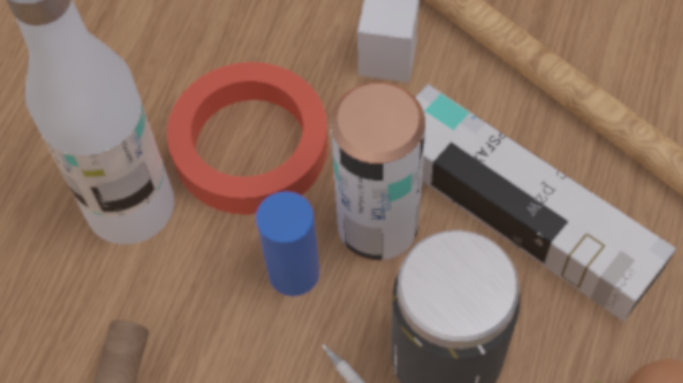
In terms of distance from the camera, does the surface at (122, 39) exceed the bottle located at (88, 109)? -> Yep
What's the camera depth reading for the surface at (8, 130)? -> About 76.1 centimetres
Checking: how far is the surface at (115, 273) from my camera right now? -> About 70.4 centimetres
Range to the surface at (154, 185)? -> About 67.8 centimetres
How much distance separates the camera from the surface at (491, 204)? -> About 68.5 centimetres
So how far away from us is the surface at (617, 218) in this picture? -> About 67.3 centimetres
